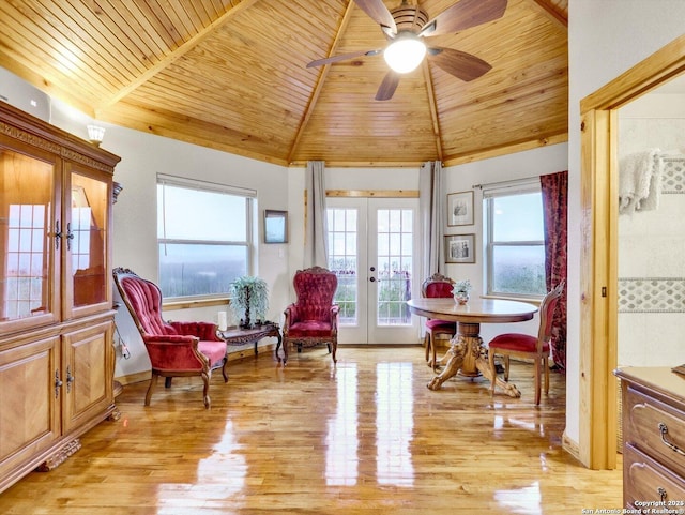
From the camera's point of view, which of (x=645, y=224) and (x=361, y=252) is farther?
(x=361, y=252)

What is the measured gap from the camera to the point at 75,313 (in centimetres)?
246

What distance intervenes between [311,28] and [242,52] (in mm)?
726

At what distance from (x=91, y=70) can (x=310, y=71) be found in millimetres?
2091

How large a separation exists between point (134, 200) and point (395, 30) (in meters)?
3.05

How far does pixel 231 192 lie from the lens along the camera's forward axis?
4766mm

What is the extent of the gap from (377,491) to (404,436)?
0.66m

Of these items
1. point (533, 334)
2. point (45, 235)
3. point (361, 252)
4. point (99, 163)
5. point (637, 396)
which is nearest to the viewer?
point (637, 396)

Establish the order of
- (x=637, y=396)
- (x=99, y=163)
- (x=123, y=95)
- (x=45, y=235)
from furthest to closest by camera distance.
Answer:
(x=123, y=95) → (x=99, y=163) → (x=45, y=235) → (x=637, y=396)

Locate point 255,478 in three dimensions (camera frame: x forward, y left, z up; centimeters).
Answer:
(214, 50, -126)

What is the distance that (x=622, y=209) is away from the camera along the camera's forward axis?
2480mm

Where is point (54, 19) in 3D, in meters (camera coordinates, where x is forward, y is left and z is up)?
(2.65, 2.05, 1.69)

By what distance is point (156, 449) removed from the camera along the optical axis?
2.46m

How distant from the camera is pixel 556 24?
10.8ft

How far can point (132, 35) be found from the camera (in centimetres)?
306

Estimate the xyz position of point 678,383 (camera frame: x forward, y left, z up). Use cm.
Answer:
(118, -106, -40)

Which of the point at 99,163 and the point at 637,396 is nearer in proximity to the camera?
the point at 637,396

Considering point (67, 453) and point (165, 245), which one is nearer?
point (67, 453)

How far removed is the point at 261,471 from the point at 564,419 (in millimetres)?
2307

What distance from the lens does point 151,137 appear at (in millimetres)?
4043

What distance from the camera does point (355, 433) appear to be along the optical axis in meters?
2.67

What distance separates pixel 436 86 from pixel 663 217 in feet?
9.13

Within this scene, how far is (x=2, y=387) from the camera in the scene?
1.90 m
